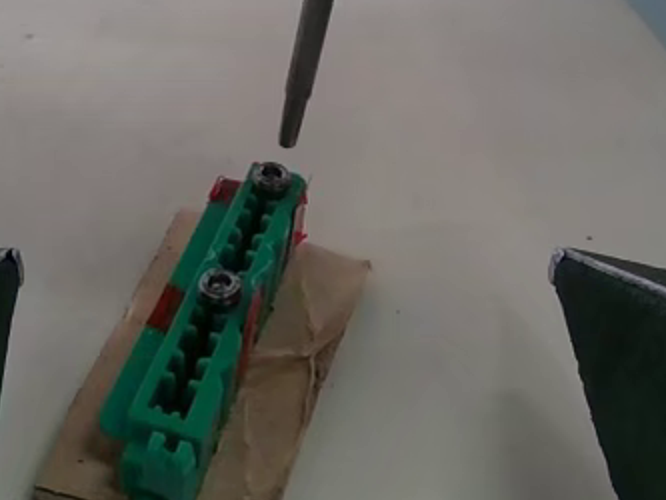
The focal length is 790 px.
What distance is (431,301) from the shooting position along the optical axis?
126 mm

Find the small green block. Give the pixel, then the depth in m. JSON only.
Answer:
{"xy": [199, 343], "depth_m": 0.097}

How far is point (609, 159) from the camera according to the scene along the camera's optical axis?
158 mm

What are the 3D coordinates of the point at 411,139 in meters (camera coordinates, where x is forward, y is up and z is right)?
(0.153, 0.021, 0.015)

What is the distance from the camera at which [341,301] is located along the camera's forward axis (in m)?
0.117

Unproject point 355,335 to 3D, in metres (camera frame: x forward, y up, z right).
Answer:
(0.118, -0.012, 0.003)

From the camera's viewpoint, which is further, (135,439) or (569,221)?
(569,221)

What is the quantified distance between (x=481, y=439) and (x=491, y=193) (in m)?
0.051

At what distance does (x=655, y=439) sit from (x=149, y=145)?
0.095 meters

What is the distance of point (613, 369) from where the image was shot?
0.093 metres

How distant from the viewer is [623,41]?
19.1 cm

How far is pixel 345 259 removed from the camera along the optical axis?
12.4 cm

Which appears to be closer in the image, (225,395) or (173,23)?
(225,395)

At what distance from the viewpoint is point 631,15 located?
0.200 meters

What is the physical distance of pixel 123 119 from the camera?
5.74 inches

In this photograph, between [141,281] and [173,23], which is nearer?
[141,281]

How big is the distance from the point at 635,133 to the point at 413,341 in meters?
0.076

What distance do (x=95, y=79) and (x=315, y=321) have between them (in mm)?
75
